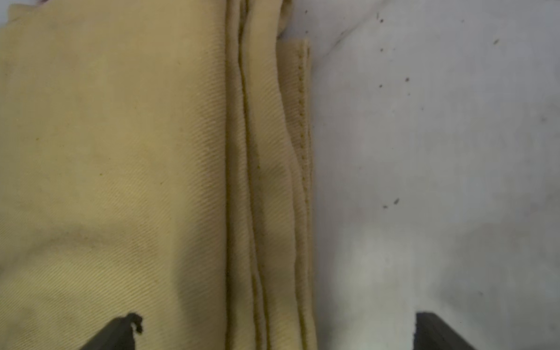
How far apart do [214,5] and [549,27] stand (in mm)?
119

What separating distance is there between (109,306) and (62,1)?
17.3 centimetres

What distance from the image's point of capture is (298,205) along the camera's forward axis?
130 millimetres

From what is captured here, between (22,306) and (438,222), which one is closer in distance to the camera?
(438,222)

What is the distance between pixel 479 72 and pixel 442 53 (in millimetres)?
14

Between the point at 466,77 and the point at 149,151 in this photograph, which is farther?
the point at 149,151

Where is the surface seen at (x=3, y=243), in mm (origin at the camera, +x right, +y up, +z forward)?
(-178, -41, 199)

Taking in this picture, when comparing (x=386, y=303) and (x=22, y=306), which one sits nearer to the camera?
(x=386, y=303)

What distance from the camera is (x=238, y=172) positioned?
0.13 meters

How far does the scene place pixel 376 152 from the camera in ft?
0.40

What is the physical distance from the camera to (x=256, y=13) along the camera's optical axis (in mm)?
134

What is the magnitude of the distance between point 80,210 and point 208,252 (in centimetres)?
8.9

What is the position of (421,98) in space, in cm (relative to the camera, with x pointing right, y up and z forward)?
(5.2, 2.6, 11.6)

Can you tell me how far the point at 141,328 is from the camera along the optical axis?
0.435ft

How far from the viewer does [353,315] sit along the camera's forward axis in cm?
12.3

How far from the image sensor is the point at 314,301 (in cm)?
13.0

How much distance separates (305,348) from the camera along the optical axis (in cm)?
12.5

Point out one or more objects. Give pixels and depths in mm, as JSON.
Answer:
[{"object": "cloth", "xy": [117, 169], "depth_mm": 149}]
